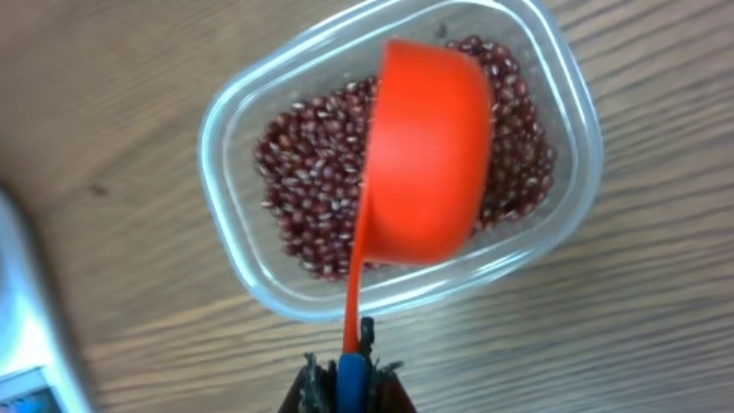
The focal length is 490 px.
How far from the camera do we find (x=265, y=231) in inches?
9.04

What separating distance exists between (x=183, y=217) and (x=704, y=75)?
0.293m

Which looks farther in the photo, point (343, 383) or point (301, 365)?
point (301, 365)

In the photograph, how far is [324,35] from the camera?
200mm

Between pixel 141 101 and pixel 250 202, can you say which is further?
pixel 141 101

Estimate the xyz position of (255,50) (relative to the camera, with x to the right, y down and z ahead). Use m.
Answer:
(-0.066, -0.092, 0.286)

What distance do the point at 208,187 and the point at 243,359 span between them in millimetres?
134

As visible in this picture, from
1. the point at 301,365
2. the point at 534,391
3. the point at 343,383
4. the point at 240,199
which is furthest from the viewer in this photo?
the point at 301,365

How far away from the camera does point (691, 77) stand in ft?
0.759

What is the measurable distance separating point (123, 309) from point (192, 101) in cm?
14.5

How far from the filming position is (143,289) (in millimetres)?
315

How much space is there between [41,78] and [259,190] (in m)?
0.207

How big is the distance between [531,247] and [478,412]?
5.00 inches

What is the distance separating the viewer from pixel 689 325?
238mm

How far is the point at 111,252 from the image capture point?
1.047 ft

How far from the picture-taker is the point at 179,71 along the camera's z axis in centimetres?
29.9

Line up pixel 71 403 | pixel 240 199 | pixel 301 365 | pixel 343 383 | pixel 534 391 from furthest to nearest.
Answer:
1. pixel 71 403
2. pixel 301 365
3. pixel 534 391
4. pixel 240 199
5. pixel 343 383

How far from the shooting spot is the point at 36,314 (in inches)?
12.23

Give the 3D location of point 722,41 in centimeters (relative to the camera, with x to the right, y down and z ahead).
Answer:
(16.6, -7.7, 22.7)

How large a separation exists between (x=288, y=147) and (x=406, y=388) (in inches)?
5.91

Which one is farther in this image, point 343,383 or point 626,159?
point 626,159

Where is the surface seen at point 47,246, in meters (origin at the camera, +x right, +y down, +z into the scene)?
(-0.221, 0.027, 0.332)

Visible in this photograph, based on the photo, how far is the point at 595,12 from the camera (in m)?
0.240
